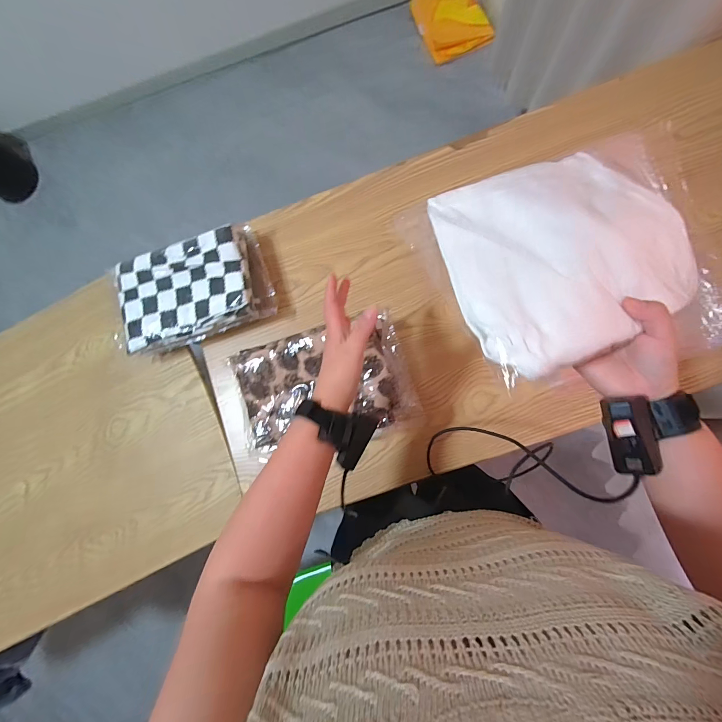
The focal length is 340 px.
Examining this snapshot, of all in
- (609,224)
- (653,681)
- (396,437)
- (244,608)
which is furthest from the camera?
(396,437)

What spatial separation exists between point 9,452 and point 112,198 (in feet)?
4.776

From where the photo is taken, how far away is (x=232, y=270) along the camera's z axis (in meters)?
0.606

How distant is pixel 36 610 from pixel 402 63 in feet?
7.100

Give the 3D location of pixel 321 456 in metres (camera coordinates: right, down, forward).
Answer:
(-0.041, 0.101, 0.361)

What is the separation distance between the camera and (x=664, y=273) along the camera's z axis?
12.95 inches

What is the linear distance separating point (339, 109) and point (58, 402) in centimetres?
166.9

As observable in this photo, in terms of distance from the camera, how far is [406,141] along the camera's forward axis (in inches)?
63.01

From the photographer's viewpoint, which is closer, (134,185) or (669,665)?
(669,665)

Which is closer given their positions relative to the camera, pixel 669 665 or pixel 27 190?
pixel 669 665

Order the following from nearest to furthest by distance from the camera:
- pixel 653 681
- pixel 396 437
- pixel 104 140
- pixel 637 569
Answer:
pixel 653 681 < pixel 637 569 < pixel 396 437 < pixel 104 140

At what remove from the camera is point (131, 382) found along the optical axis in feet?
2.337

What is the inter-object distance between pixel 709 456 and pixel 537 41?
1268mm

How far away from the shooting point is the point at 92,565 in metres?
0.701

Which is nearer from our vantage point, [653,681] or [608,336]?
[653,681]

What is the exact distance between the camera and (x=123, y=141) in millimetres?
1593

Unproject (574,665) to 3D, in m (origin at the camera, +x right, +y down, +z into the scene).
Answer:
(0.104, 0.149, 0.166)

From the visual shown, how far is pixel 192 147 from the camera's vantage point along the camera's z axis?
5.352 feet

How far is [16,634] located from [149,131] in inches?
73.41

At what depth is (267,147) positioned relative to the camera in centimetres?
170.7

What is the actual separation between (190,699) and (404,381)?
1.410ft

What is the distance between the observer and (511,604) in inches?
7.84

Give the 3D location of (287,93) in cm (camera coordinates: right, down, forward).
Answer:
(-35.1, -128.5, 163.3)
